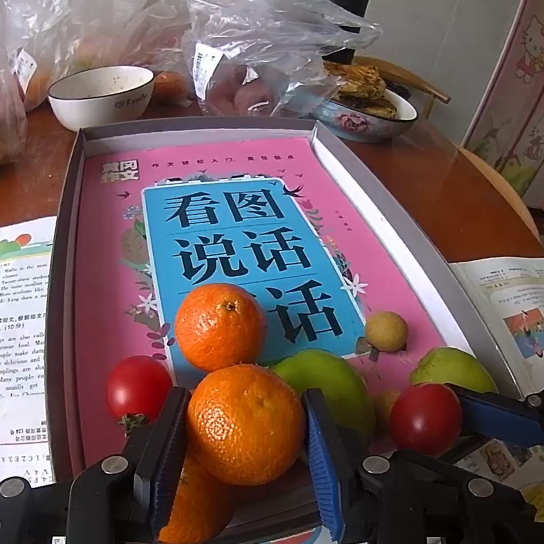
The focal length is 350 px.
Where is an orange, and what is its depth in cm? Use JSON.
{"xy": [245, 417], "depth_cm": 9.8}
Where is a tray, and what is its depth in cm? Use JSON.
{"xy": [156, 190], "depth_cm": 25.4}
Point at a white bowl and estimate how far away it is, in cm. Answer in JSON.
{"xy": [108, 99], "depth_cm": 26.6}
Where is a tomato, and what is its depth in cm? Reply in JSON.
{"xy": [426, 417], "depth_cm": 11.2}
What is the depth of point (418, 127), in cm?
49.0
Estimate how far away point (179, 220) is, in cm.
23.6
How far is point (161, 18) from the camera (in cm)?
30.0
